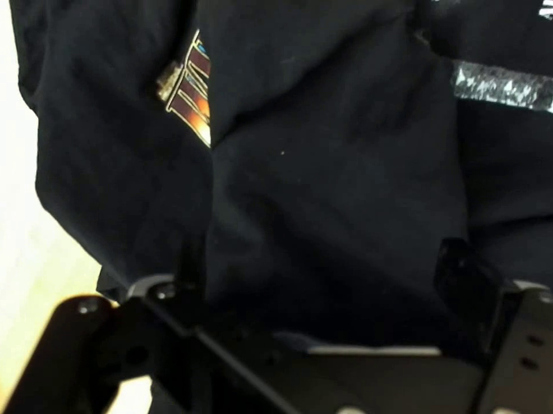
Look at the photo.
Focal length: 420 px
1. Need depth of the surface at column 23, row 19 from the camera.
approximately 0.268 m
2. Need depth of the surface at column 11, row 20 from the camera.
approximately 0.271 m
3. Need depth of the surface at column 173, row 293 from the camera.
approximately 0.114 m
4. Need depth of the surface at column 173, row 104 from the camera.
approximately 0.258 m
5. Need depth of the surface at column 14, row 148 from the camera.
approximately 0.334 m
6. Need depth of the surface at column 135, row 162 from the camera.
approximately 0.255 m
